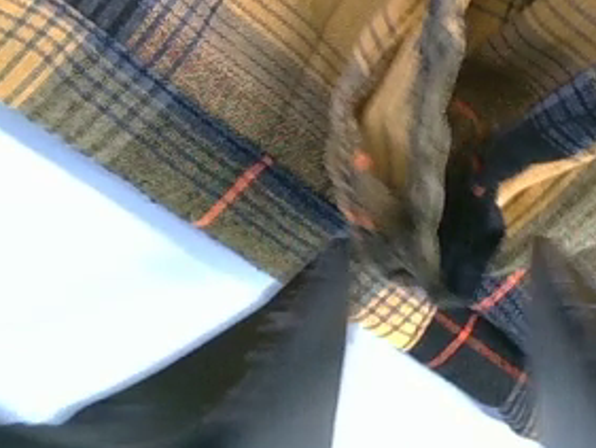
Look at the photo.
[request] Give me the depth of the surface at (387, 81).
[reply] Around 5.4 inches.
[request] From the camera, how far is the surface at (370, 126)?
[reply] Around 5.6 inches.
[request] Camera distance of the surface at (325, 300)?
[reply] Around 4.5 inches.
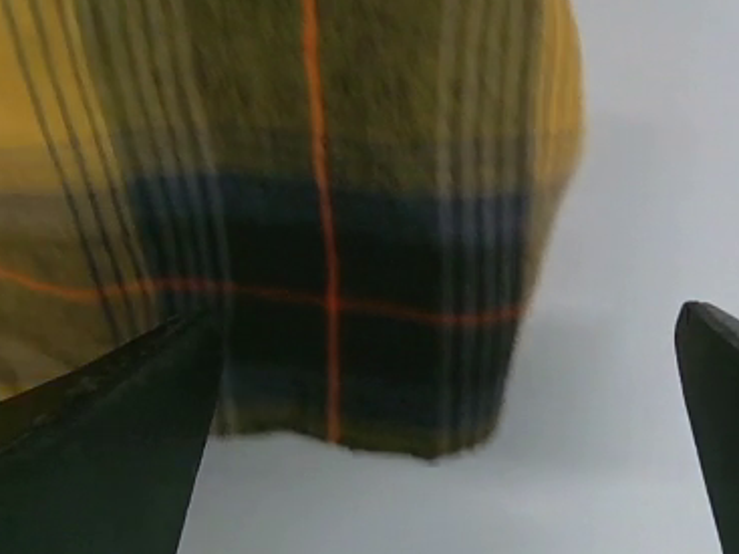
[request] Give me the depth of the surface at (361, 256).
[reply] Around 5.9 inches.
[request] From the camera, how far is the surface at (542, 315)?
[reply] Around 7.4 inches.
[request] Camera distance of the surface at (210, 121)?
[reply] Around 5.6 inches.
